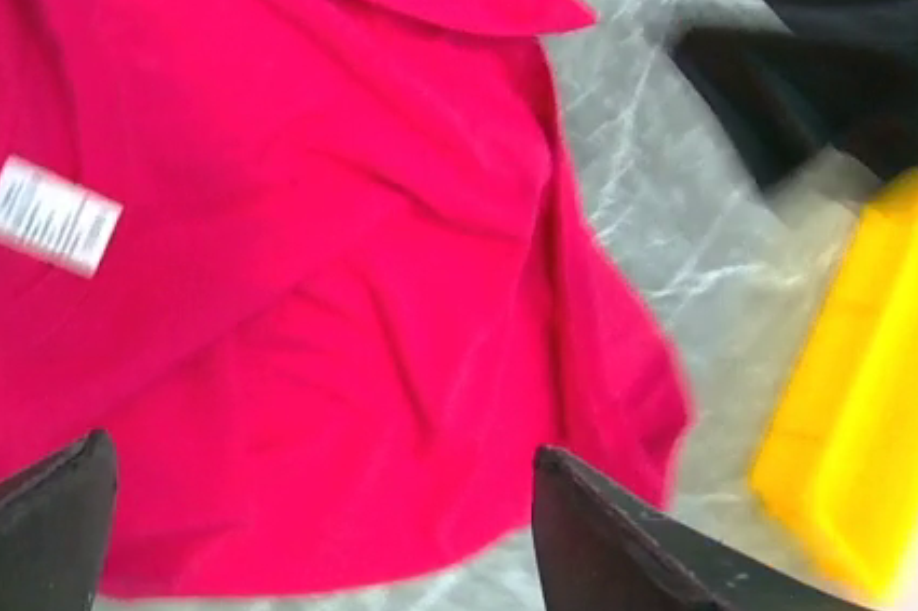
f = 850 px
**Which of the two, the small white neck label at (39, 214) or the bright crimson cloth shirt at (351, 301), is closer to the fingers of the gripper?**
small white neck label

